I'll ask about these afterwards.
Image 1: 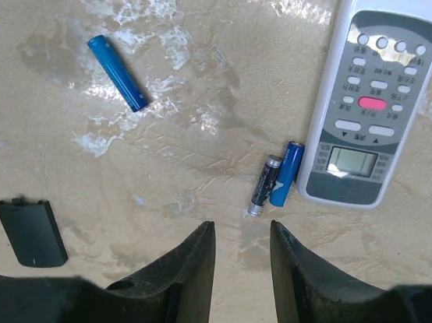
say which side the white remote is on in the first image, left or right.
Right
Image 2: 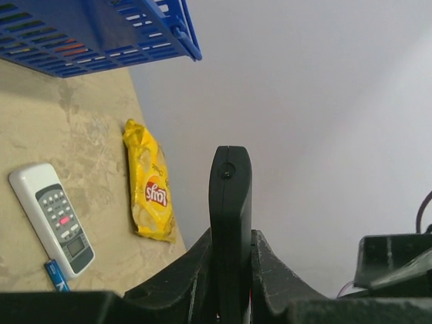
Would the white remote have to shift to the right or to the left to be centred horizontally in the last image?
Right
